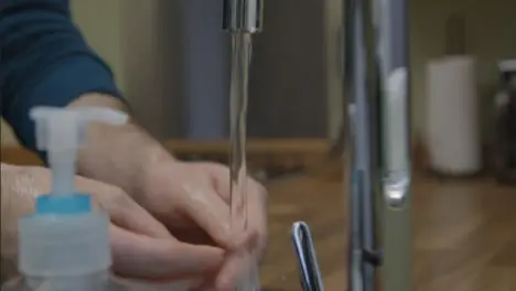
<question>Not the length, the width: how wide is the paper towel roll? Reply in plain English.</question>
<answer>The real-world width of the paper towel roll is close to 0.12 m.</answer>
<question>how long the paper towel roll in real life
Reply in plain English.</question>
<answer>The length of the paper towel roll is about 0.28 m.</answer>
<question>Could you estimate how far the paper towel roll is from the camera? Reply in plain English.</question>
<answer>From the viewpoint of this photo, the paper towel roll is 3.53 m away.</answer>
